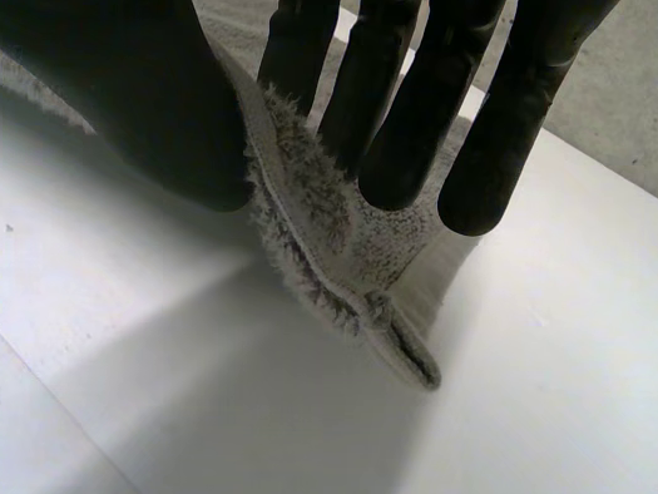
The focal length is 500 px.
Q: I need to know: is point x=14, y=268 nearer the camera than point x=634, y=88 is?
A: Yes.
Q: What depth would a depth sensor at the camera report for point x=104, y=218? Round it.
A: 7 inches.
Q: What is the true 3D distance from point x=163, y=364 to point x=161, y=207? Round it.
A: 3 inches.
Q: Compare the depth of point x=47, y=386 and point x=161, y=207. Which is farther?
A: Point x=161, y=207.
Q: point x=163, y=364 vs point x=415, y=396, which is further away
A: Point x=415, y=396.
